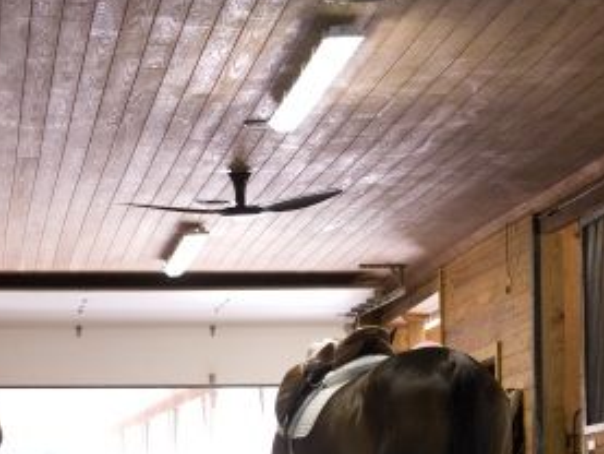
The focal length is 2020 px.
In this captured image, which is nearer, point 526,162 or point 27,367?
point 526,162

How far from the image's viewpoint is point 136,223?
43.1ft

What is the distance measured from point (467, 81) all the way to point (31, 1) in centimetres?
237

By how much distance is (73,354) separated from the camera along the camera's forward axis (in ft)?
60.2

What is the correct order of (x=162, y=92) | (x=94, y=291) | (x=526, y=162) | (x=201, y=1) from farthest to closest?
(x=94, y=291) → (x=526, y=162) → (x=162, y=92) → (x=201, y=1)

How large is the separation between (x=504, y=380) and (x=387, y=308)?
12.9 feet

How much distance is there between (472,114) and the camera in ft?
32.5

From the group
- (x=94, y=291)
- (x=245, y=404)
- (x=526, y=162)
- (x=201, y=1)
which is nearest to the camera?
(x=201, y=1)

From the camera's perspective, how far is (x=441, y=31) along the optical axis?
26.8 feet

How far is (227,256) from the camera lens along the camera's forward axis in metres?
15.0

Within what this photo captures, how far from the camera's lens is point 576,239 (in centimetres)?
1212

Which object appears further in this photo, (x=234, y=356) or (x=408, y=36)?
(x=234, y=356)

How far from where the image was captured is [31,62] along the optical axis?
28.2 ft

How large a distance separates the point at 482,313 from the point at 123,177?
3.25 meters

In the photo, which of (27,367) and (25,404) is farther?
(25,404)

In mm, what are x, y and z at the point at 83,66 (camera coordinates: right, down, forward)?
(-939, -690, 8680)

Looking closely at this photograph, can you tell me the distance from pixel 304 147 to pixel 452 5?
3.05 meters

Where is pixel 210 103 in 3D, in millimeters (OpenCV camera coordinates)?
(-434, -584, 9565)

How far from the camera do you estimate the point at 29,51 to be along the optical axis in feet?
27.5

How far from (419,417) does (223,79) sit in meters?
1.90

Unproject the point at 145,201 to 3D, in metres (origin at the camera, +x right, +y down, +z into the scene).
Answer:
(-0.96, -0.15, 12.29)

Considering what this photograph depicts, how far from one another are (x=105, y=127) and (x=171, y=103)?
2.03ft

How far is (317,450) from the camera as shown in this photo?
905 centimetres
